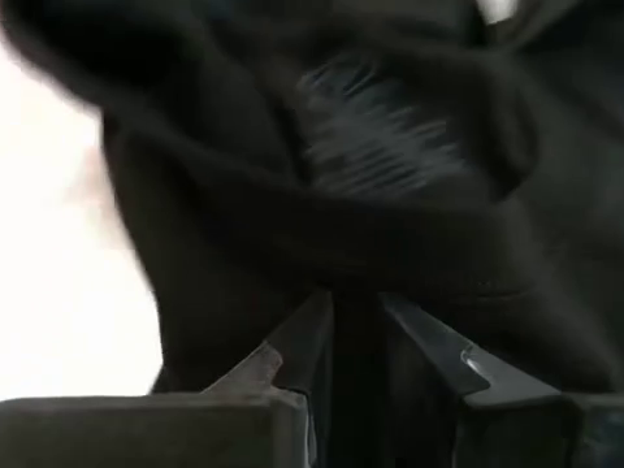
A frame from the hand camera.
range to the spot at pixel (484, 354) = 0.069 meters.
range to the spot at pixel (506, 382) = 0.060 meters.
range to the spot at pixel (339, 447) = 0.104 meters.
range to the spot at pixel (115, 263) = 0.134 meters.
